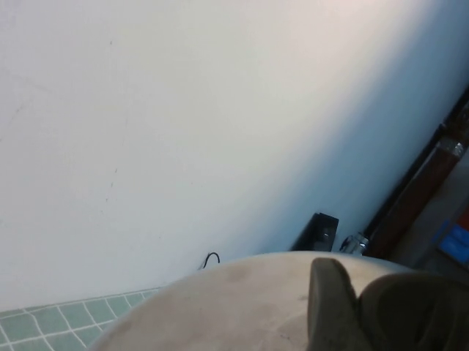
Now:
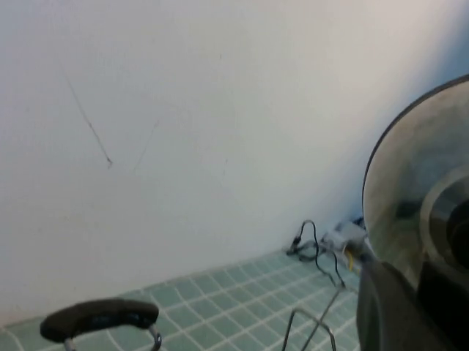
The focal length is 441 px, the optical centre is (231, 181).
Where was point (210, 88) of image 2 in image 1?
[100, 82]
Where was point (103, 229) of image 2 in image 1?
out of view
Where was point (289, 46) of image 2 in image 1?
[199, 56]
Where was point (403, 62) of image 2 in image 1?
[320, 104]
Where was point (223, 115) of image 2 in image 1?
[116, 117]
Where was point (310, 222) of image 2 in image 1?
[214, 255]
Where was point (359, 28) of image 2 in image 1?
[277, 58]
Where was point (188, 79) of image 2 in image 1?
[71, 64]
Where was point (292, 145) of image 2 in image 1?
[198, 167]
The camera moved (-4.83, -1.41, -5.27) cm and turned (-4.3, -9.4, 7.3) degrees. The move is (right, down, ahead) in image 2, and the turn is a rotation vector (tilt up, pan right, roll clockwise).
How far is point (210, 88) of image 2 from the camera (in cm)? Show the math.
In image 1: (100, 82)
Lens distortion: small
With the camera's turn undone = (100, 82) rotated by (4.3, 9.4, -7.3) degrees = (161, 64)
Shift in x = 161 - 210 = -49 px
Pixels from centre = 161 - 231 = -70 px
Depth = (focal length * move right - pixels from centre * move ahead) / shift = (441 * (-4.83) - (-70) * (-5.27)) / (-49) = (-2130.03 - 368.9) / (-49) = -2498.93 / (-49) = 51.0 cm
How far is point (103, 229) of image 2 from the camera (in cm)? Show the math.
In image 1: out of view, so can't triangulate
Depth by eye ~ 51.9 cm
